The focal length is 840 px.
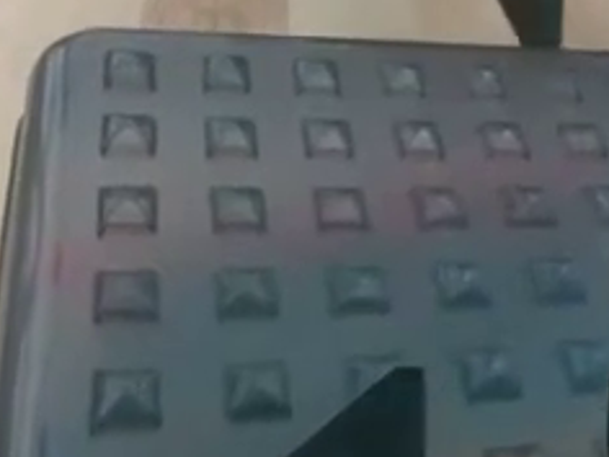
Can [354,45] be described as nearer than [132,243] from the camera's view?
No

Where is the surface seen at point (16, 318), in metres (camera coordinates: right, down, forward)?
(-0.039, 0.013, 0.125)

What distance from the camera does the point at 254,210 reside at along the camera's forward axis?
141 millimetres

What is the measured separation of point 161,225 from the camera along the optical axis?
0.449 ft

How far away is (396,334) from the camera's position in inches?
4.90

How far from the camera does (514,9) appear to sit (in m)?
0.202

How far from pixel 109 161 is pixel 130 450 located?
5.5 cm

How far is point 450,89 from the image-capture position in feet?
0.556

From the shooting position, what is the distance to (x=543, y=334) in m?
0.127

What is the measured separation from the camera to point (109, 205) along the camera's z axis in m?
0.139

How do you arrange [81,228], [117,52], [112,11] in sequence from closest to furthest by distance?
[81,228], [117,52], [112,11]

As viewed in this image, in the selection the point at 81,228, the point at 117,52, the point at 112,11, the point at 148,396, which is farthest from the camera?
the point at 112,11

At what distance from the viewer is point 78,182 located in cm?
14.3

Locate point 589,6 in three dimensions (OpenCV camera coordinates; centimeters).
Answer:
(11.0, -8.6, 31.5)

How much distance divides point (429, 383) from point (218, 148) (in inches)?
2.28

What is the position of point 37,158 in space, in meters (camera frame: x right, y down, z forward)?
(-0.043, -0.011, 0.149)

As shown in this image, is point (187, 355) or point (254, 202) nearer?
point (187, 355)

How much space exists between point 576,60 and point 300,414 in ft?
0.351

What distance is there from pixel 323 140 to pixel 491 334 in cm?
5.0

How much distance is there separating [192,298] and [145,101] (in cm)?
4.8

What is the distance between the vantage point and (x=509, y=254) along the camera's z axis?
13.8cm

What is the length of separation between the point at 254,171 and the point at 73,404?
5.2 centimetres
